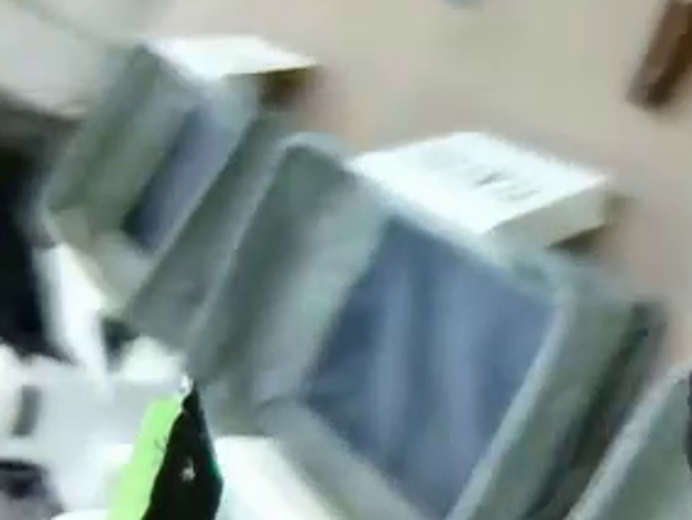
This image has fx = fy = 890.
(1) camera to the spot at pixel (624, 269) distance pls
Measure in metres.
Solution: 0.52 m
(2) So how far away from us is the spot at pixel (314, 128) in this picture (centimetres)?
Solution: 77 cm
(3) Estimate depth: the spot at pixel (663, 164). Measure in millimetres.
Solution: 522 mm
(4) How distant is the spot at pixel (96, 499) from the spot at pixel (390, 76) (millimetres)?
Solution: 563 mm
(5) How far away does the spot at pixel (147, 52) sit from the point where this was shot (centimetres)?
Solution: 89 cm
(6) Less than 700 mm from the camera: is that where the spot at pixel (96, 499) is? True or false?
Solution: False
